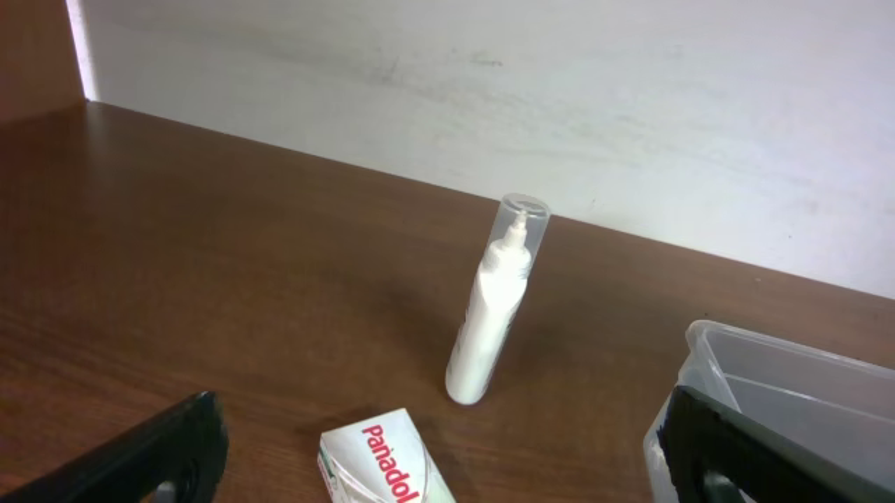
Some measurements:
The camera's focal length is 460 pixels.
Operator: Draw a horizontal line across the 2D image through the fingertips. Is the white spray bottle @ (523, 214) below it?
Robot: No.
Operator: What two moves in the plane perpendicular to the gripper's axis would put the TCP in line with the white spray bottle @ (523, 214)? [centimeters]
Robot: It's 4.2cm to the right and 2.1cm down.
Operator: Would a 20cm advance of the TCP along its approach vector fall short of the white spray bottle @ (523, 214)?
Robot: no
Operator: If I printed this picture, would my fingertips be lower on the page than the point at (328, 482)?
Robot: No.
